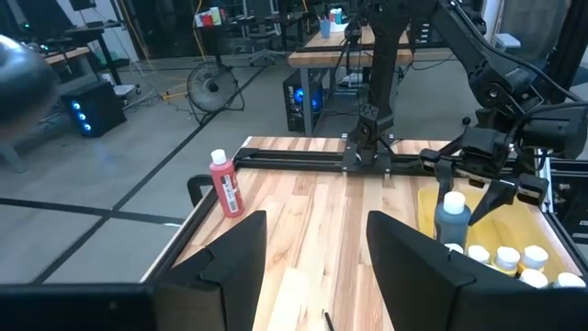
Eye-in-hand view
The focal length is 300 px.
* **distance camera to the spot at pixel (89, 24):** 3.68 meters
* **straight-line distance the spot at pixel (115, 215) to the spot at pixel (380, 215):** 2.47 meters
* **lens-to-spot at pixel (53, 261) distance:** 1.83 meters
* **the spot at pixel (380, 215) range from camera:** 0.10 meters
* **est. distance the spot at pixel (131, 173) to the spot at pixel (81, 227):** 0.67 meters
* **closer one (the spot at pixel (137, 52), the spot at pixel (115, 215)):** the spot at pixel (115, 215)
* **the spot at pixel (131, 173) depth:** 2.63 meters
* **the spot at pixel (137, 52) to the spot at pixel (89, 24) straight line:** 1.32 meters
